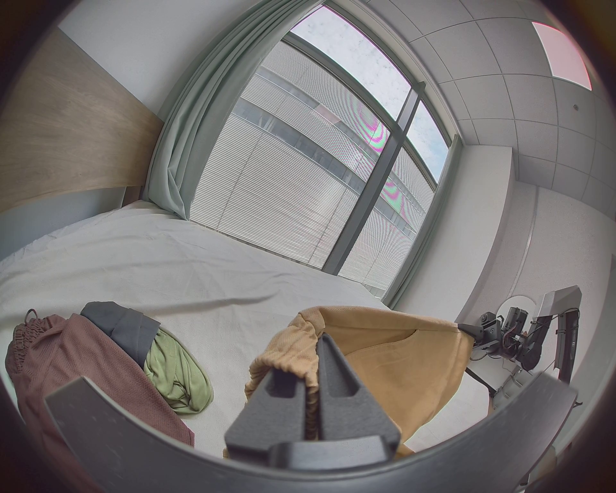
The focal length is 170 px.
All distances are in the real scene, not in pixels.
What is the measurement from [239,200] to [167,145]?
55.9cm

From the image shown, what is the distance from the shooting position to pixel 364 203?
4.831 ft

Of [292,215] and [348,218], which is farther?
[348,218]

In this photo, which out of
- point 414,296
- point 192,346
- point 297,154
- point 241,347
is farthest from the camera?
point 414,296

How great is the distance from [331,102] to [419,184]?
4.576 ft

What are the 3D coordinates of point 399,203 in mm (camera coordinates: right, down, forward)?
(1006, -475, 1641)

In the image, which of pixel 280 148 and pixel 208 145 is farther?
pixel 280 148

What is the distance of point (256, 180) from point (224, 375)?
1.10 meters

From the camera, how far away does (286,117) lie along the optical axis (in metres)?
1.00

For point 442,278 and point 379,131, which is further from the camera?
point 442,278

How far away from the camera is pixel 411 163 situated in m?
1.59

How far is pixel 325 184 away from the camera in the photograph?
1312mm

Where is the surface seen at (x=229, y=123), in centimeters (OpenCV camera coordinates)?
(-50.2, -79.7, 85.5)

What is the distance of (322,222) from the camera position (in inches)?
55.89

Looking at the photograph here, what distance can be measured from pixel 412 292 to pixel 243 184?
7.008 feet

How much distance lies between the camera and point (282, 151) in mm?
1077

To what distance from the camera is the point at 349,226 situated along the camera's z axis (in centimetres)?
152.0

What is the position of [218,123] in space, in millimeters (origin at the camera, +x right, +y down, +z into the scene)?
(-509, -713, 746)

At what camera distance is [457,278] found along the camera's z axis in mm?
1455

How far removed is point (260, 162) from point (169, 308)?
103.2 centimetres

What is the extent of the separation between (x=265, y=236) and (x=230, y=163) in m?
0.57

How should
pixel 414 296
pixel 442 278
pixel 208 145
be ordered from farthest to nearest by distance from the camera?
pixel 414 296
pixel 442 278
pixel 208 145

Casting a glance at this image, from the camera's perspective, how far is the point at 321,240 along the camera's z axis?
1.47 metres
